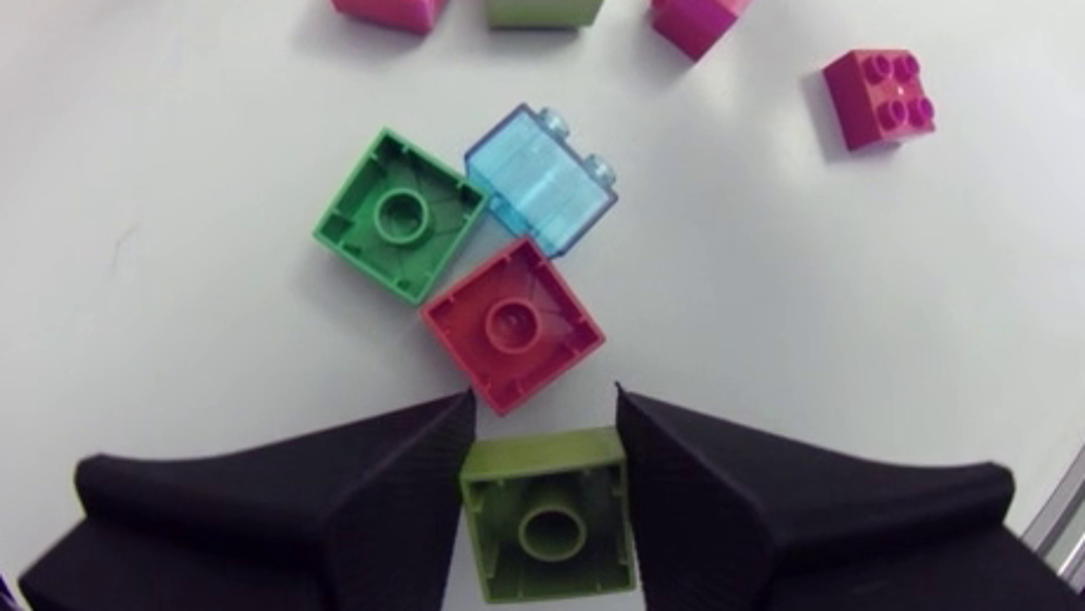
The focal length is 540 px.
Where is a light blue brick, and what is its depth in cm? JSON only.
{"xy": [538, 180], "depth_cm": 12.0}
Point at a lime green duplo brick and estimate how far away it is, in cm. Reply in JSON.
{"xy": [546, 522], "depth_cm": 9.7}
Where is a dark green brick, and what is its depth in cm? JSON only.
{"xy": [397, 215], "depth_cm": 13.0}
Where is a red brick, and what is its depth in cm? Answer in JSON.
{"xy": [513, 324], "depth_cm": 12.6}
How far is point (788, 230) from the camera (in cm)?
15.8
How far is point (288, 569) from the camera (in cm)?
3.6
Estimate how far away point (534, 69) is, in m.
0.15
